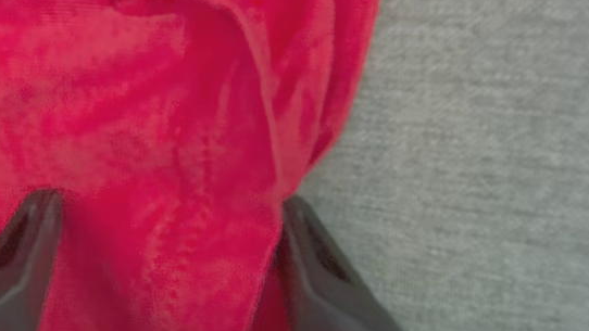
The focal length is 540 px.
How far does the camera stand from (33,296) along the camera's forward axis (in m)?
0.077

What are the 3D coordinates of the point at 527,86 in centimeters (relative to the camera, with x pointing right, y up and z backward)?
(3.4, 1.2, -9.3)

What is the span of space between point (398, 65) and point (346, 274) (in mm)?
34

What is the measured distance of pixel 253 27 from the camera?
0.280 ft

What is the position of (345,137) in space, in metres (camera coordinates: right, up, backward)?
(0.008, 0.005, -0.094)

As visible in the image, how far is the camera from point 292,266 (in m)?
0.089

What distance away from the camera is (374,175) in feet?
0.316

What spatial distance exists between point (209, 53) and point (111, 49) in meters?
0.017

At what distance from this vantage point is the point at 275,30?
87 mm

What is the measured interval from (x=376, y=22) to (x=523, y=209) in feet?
0.126

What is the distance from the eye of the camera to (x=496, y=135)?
0.095 m

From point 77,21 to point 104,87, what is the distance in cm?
1.2

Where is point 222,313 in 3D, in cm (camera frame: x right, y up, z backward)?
(-1.2, -2.5, -9.2)

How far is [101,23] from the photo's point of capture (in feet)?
0.281

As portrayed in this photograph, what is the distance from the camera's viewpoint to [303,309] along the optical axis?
0.085 metres

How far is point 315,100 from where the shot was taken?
0.291ft

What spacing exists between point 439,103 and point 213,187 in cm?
3.8
